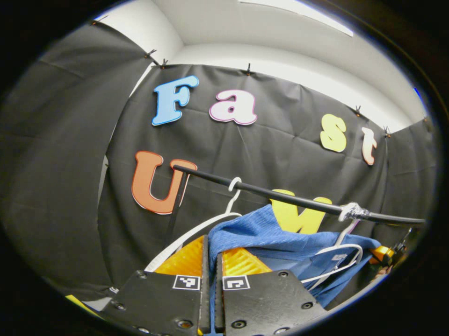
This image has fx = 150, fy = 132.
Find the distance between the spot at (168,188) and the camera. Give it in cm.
57.2
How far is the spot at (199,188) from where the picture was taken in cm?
57.4
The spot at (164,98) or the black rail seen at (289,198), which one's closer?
black rail seen at (289,198)
